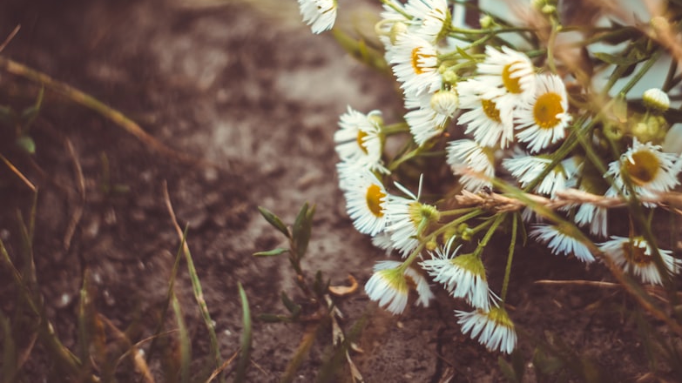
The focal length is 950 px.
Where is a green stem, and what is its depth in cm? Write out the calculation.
Pixel: (509, 258)
Edge pixels: (503, 303), (516, 213)
Span in the image = √((516 − 503)² + (303 − 213)²) = 91 px
True span ≈ 2.1 cm
Distance = focal length × true span ÷ span in the image = 950 × 2.1 ÷ 91 = 21.9 cm
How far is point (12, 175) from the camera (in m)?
0.277
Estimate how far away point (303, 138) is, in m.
0.289
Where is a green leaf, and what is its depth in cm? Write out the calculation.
Pixel: (303, 230)
Edge pixels: (298, 259), (307, 202)
Span in the image = √((307 − 298)² + (259 − 202)²) = 58 px
True span ≈ 1.5 cm
Distance = focal length × true span ÷ span in the image = 950 × 1.5 ÷ 58 = 24.6 cm
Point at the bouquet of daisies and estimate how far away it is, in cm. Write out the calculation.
Pixel: (501, 140)
Edge pixels: (302, 15), (678, 262)
Span in the image = √((678 − 302)² + (262 − 15)²) = 450 px
True span ≈ 10.5 cm
Distance = focal length × true span ÷ span in the image = 950 × 10.5 ÷ 450 = 22.2 cm
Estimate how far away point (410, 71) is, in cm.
21.5
